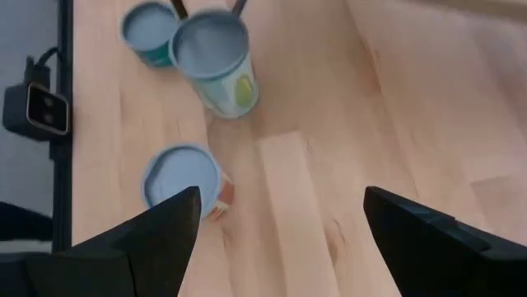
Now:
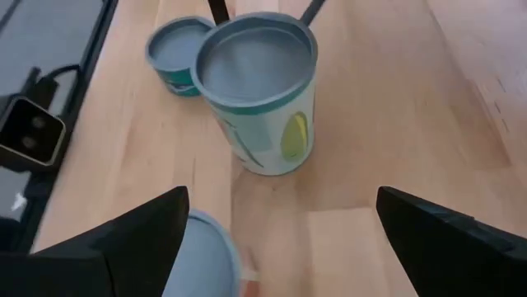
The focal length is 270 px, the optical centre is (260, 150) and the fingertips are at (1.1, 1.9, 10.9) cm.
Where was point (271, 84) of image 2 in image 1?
[222, 60]
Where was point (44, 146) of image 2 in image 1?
[59, 119]
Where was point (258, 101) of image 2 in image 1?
[216, 71]
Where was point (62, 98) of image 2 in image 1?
[54, 79]
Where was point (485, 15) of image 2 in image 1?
out of view
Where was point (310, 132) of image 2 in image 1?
[254, 85]
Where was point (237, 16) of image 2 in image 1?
[193, 12]
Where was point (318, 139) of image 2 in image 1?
[261, 89]
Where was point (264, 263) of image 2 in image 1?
[235, 174]
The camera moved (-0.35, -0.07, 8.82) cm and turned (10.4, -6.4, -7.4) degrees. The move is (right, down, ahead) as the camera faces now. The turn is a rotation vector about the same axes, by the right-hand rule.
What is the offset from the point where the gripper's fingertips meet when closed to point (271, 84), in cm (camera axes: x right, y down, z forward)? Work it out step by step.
In image 1: (222, 60)
Lens distortion: small
With the camera's turn undone = (222, 60) rotated by (-10.4, 6.4, 7.4) degrees = (262, 110)
Disparity in y = 110 - 84 = 26 px
Pixels from centre = 110 - 150 = -40 px
Depth = (focal length * move down - pixels from centre * move ahead) / disparity = (270 * (-0.07) - (-40) * 8.82) / 26 = (-18.9 - (-352.8)) / 26 = 333.9 / 26 = 12.8 cm
Right of the camera = (x - centre x) * depth / focal length = (271 - 260) * 12.8 / 270 = 0.5 cm
Down from the camera = (y - centre y) * depth / focal length = (84 - 150) * 12.8 / 270 = -3.1 cm
From the fingertips = (right, down, depth) - fingertips = (0.5, -3.1, 12.8) - (1.1, 1.9, 10.9) = (-0.6, -5.0, 1.9) cm
Between the fingers? no
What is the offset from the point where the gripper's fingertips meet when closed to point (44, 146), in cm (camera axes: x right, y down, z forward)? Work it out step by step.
In image 1: (59, 119)
Lens distortion: small
With the camera's turn undone = (59, 119) rotated by (-10.4, 6.4, 7.4) degrees = (106, 147)
Disparity in x = 106 - 44 = 62 px
Pixels from centre = 106 - 260 = -154 px
Depth = (focal length * move right - pixels from centre * move ahead) / disparity = (270 * (-0.35) - (-154) * 8.82) / 62 = (-94.5 - (-1358.28)) / 62 = 1263.78 / 62 = 20.4 cm
Right of the camera: about -16.5 cm
Down from the camera: about -0.3 cm
From the fingertips = (right, down, depth) - fingertips = (-16.5, -0.3, 20.4) - (1.1, 1.9, 10.9) = (-17.6, -2.2, 9.5) cm
Between the fingers? no
